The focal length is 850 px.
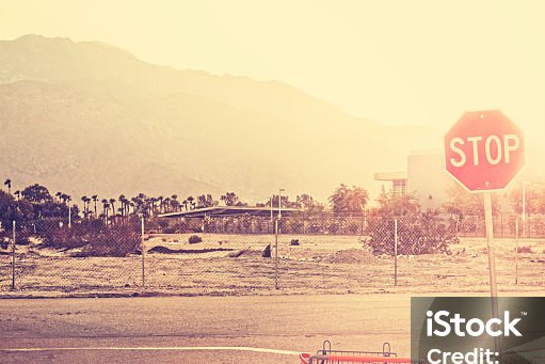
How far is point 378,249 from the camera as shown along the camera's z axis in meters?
46.8

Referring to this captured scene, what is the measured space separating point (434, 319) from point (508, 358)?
20.9ft

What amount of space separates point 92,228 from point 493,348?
49361 millimetres

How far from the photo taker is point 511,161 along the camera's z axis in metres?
13.8

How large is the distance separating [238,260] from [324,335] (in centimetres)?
2491

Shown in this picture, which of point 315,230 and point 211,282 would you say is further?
point 315,230

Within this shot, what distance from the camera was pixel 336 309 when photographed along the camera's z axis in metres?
20.9

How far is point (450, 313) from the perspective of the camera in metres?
20.1

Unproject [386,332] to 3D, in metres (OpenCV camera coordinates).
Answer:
(2.16, 2.85, 15.92)

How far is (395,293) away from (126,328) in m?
11.0

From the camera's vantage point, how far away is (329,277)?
3297 centimetres

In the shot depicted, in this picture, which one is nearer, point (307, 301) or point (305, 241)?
point (307, 301)

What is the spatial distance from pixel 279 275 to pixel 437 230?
1900cm

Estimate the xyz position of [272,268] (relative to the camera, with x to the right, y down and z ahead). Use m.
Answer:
(0.01, 3.73, 36.43)

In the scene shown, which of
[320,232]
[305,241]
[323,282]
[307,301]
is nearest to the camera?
[307,301]

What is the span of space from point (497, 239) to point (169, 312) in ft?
158

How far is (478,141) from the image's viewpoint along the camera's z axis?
1257cm

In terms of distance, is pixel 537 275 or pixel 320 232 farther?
pixel 320 232

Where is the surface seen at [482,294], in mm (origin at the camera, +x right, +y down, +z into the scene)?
(6510, 3471, 25980)

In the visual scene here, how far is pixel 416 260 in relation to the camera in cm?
4186

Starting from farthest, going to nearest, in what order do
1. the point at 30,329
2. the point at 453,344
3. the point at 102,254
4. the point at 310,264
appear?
the point at 102,254 → the point at 310,264 → the point at 30,329 → the point at 453,344

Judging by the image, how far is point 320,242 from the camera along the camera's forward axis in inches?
2208

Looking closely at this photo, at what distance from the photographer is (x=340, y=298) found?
79.5 ft
